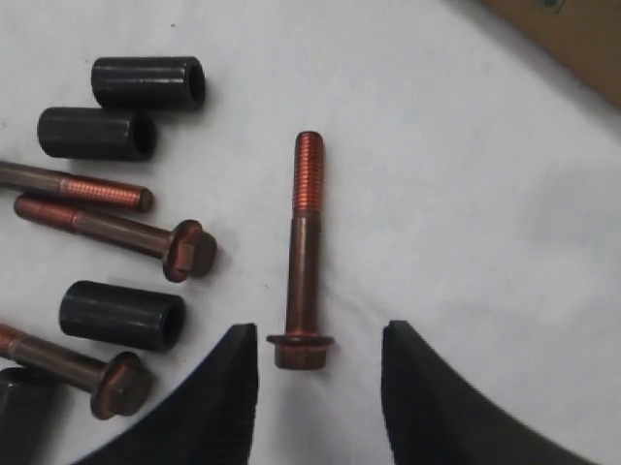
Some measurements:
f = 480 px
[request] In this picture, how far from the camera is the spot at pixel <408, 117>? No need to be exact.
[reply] The distance between the lens and the spot at pixel <408, 117> is 0.15 meters.
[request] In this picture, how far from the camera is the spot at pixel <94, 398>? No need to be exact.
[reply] The distance between the lens and the spot at pixel <94, 398> is 0.14 meters.
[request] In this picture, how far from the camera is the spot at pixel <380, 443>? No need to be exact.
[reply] The distance between the lens and the spot at pixel <380, 443> is 0.14 meters.
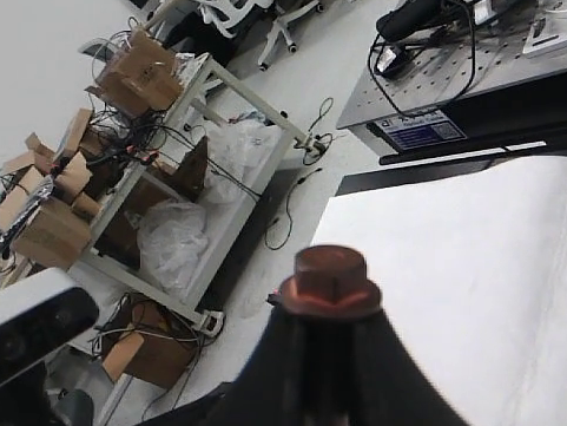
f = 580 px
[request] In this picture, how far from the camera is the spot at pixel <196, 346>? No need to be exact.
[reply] The distance between the lens and the spot at pixel <196, 346> is 2.31 meters.
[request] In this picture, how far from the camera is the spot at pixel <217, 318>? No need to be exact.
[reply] The distance between the lens and the spot at pixel <217, 318> is 2.31 meters.
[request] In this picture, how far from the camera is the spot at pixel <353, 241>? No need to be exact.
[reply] The distance between the lens and the spot at pixel <353, 241> is 0.72 meters.
